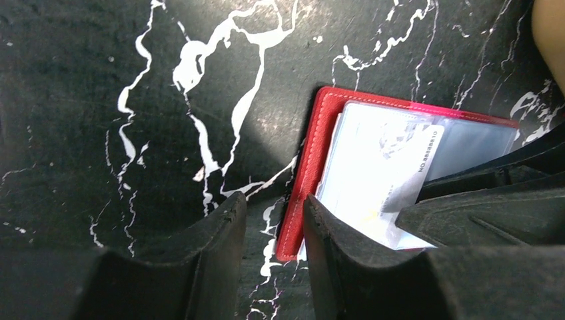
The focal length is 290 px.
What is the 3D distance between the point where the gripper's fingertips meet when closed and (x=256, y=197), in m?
0.009

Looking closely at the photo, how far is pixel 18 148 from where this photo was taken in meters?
0.108

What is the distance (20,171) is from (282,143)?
0.109m

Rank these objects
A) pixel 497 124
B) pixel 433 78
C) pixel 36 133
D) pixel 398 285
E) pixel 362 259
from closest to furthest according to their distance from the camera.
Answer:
pixel 398 285, pixel 362 259, pixel 36 133, pixel 433 78, pixel 497 124

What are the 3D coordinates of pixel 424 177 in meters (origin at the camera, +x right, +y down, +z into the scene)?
(0.087, 0.009, 0.170)

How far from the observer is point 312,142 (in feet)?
0.477

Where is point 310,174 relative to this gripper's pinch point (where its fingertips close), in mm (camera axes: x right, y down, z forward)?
(20, -12, 3)

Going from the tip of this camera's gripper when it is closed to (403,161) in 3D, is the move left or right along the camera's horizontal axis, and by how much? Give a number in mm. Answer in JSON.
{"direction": "right", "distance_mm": 73}

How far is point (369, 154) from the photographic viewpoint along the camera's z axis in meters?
0.152

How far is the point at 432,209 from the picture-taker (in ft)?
0.491

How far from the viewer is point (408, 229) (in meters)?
0.158

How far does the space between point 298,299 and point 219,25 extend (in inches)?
6.97

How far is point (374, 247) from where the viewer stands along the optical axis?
0.078m

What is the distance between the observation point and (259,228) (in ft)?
0.532

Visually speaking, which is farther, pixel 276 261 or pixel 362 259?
pixel 276 261

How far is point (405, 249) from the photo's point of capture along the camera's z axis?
200mm

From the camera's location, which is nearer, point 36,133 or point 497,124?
point 36,133

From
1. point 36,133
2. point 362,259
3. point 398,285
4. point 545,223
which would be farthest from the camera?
point 545,223

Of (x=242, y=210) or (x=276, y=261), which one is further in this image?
(x=276, y=261)

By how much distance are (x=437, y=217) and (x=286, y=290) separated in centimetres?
10.5

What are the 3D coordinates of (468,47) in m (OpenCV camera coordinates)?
(0.106, -0.064, 0.158)

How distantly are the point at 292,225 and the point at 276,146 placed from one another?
49mm

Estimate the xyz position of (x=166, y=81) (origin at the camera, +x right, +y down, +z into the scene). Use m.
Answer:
(-0.044, -0.033, 0.115)

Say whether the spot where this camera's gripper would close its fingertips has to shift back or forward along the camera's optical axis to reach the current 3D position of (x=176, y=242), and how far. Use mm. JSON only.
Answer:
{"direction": "back", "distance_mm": 67}

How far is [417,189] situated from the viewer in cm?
17.3

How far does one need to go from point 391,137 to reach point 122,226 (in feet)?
0.463
